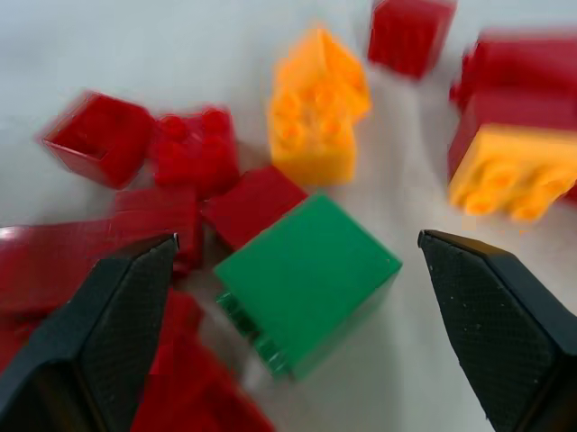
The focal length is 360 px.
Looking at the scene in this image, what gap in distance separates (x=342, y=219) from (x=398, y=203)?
0.149 feet

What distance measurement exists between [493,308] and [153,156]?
12.1 centimetres

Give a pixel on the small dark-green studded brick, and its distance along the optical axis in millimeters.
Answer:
[306, 282], 97 millimeters

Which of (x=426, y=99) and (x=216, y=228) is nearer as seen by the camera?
(x=216, y=228)

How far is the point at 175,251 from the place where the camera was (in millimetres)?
97

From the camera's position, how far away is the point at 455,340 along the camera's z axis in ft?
0.280

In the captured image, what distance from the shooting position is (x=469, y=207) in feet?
0.441

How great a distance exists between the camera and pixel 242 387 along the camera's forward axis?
106 mm

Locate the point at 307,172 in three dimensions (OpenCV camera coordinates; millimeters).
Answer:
(9, -17, 140)

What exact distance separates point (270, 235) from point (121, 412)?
57 millimetres

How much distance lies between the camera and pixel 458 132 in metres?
0.142

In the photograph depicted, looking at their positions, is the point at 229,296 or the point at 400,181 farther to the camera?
the point at 400,181

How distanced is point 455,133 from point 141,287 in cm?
13.2

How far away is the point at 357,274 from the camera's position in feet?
0.317

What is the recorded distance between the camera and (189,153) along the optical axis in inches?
5.32

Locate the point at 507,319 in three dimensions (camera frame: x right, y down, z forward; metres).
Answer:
(0.041, 0.019, 0.065)

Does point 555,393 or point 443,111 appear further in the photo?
point 443,111

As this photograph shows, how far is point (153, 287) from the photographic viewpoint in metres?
0.082
